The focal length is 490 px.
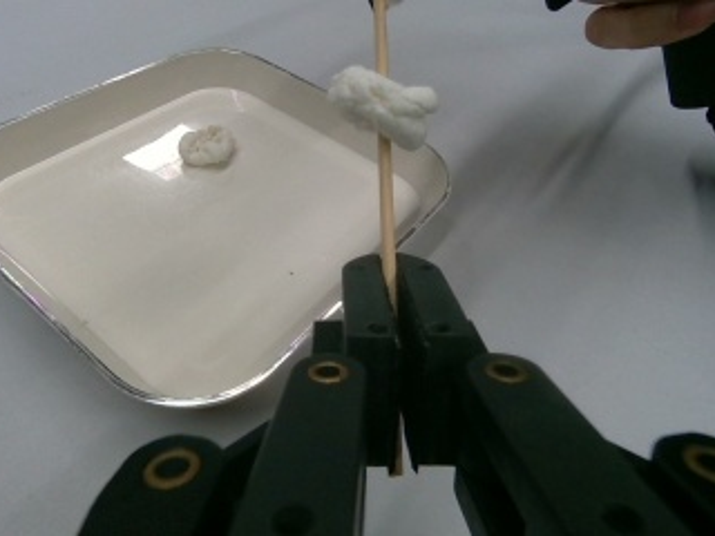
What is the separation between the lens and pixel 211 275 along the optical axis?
0.544 ft

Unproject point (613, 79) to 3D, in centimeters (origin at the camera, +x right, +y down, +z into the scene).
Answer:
(16.2, -12.0, 31.4)

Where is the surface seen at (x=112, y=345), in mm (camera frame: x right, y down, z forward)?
(-75, 24, 144)

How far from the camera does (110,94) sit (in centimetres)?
20.5

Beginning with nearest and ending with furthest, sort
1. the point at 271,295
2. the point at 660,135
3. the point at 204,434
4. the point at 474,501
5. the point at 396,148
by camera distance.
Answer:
1. the point at 474,501
2. the point at 204,434
3. the point at 271,295
4. the point at 396,148
5. the point at 660,135

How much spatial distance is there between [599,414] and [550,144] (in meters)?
0.150

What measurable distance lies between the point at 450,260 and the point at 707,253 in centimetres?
11.6

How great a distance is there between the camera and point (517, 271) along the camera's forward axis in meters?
0.191

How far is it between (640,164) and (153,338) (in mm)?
244

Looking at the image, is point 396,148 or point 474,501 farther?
point 396,148

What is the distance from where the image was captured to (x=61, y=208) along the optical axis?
0.579 ft

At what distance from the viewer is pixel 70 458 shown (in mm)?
123

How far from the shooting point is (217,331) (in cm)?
15.2

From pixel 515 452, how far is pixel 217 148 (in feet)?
0.590

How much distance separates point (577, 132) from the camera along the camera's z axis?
265 millimetres

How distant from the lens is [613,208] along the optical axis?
8.87 inches

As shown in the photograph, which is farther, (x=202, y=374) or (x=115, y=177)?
(x=115, y=177)
